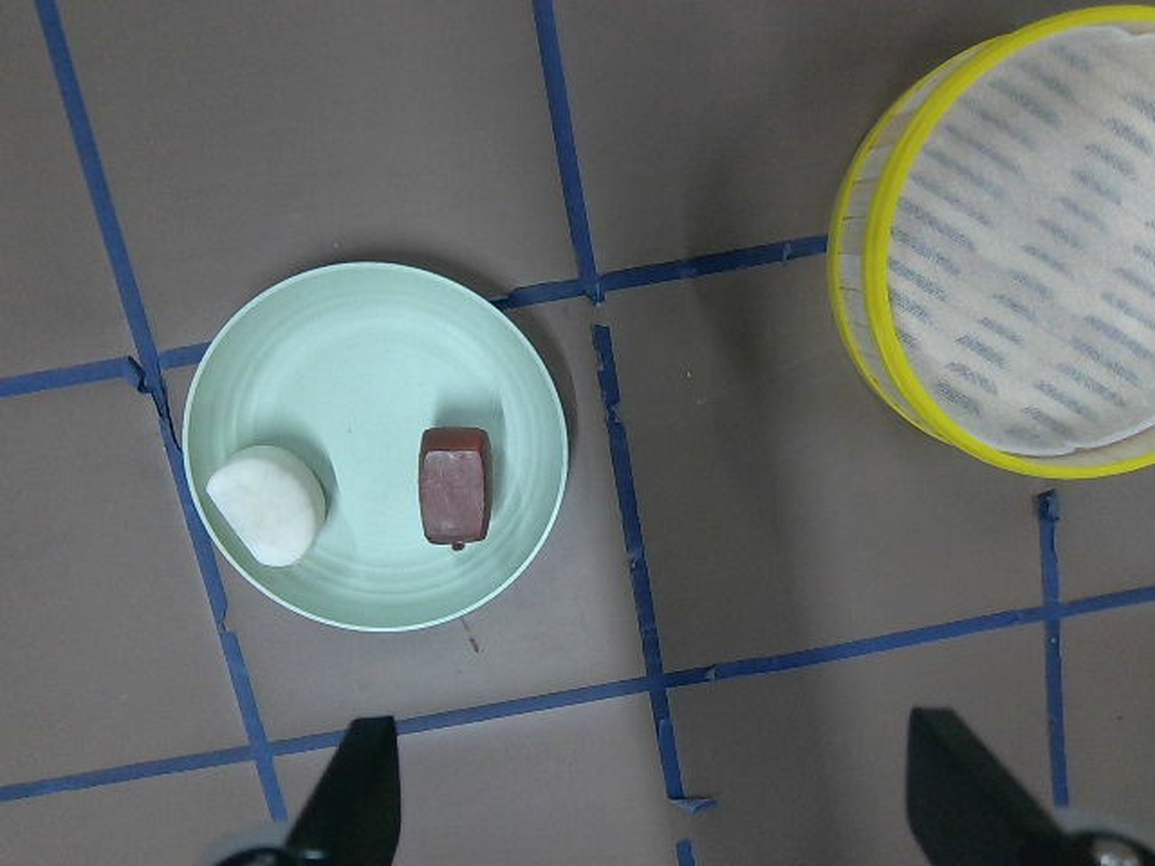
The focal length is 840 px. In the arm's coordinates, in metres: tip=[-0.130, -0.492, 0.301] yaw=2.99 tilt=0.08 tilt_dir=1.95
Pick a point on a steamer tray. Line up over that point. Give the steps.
Steamer tray: pixel (1011, 271)
Spot straight below the gripper: (585, 440)
Offset right in the picture: about 0.212 m
Offset up in the picture: about 0.086 m
Picture right, in the arm's axes = (cos(yaw), sin(yaw)) = (cos(2.99), sin(2.99)) = (-0.989, 0.151)
Picture up, in the arm's axes = (-sin(yaw), cos(yaw)) = (-0.151, -0.989)
Move = offset right * picture right + offset up * picture up = 0.212 * (-0.989, 0.151) + 0.086 * (-0.151, -0.989) = (-0.223, -0.053) m
New position = tip + move = (-0.130, -0.492) + (-0.223, -0.053) = (-0.353, -0.545) m
Length of the move = sqrt((-0.223)^2 + (-0.053)^2) = 0.229 m
Lined up already (within 0.02 m)? 0.229 >= 0.02, so no
